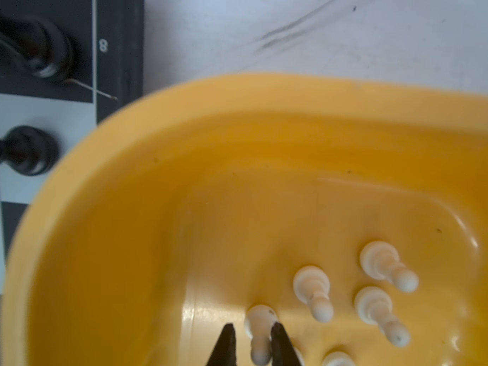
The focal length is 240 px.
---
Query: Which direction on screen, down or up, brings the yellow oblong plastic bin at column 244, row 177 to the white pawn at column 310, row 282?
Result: down
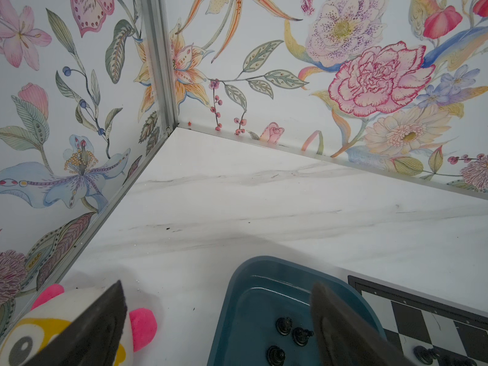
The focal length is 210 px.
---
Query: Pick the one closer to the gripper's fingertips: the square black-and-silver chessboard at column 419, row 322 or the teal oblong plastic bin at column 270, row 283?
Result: the teal oblong plastic bin
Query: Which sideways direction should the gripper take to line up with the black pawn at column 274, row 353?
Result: right
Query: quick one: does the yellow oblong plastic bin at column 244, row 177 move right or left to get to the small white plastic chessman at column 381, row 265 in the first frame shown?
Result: right
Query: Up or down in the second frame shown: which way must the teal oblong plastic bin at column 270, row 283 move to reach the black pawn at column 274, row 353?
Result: down
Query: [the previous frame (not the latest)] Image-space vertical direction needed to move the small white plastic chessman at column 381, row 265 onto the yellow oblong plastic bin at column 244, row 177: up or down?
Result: up
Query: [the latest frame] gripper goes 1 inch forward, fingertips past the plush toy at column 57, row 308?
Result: nope
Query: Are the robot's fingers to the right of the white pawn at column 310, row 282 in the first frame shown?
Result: nope
